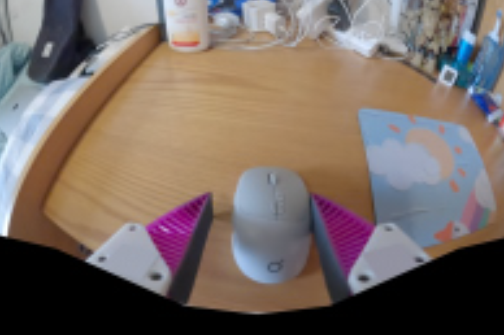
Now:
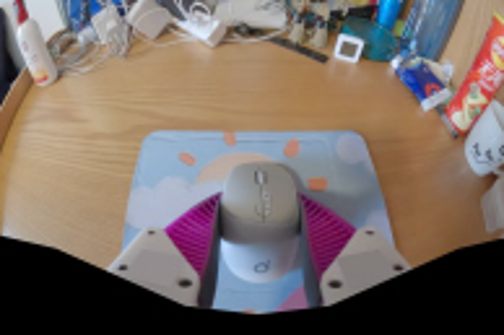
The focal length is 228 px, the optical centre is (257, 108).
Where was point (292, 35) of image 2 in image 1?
[414, 60]
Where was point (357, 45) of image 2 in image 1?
[453, 74]
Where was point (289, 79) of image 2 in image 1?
[423, 89]
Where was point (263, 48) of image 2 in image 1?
[399, 66]
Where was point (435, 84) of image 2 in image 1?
[493, 106]
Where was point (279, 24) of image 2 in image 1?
[403, 51]
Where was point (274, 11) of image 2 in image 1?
[398, 40]
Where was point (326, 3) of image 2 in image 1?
[434, 41]
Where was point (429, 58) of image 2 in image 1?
[488, 90]
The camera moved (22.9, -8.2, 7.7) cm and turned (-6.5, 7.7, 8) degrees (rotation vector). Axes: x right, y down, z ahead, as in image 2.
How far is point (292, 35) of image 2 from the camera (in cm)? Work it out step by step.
In image 1: (414, 60)
Lens distortion: too large to triangulate
Depth ≈ 38.7 cm
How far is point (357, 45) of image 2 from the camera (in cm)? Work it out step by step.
In image 1: (453, 74)
Lens distortion: too large to triangulate
Depth ≈ 34.6 cm
